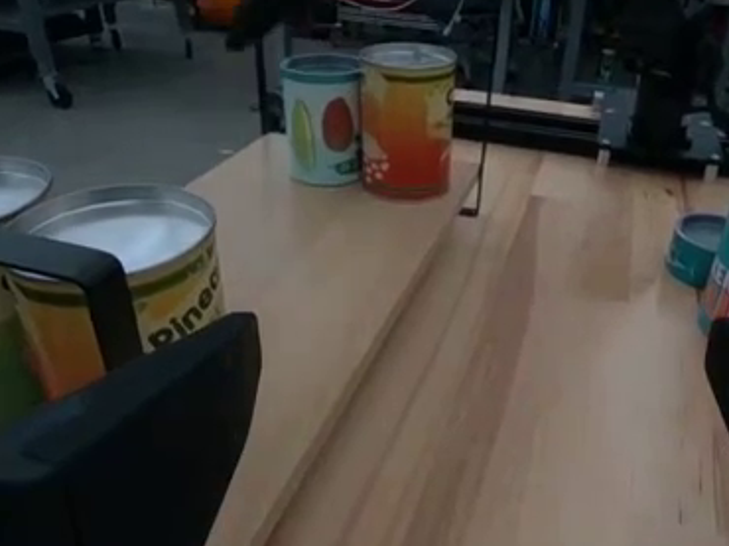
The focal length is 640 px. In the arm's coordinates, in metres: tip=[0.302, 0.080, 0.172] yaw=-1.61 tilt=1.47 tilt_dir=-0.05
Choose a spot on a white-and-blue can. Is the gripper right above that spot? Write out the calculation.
White-and-blue can: at (322, 75)
Where the gripper would land: below the picture
Error right in the picture ≈ -0.092 m
Error up in the picture ≈ 0.362 m
Picture right, in the arm's axes = (cos(yaw), sin(yaw)) = (cos(-1.61), sin(-1.61)) = (-0.039, -0.999)
Picture up, in the arm's axes = (-sin(yaw), cos(yaw)) = (0.999, -0.039)
Move = error right × picture right + error up × picture up = -0.092 × (-0.039, -0.999) + 0.362 × (0.999, -0.039) = (0.365, 0.078) m
Goal = tip + move = (0.302, 0.080) + (0.365, 0.078) = (0.667, 0.158) m
Distance to move = √(0.365² + 0.078²) = 0.373 m
Lined up (within 0.02 m)? 0.373 ≥ 0.02, so no
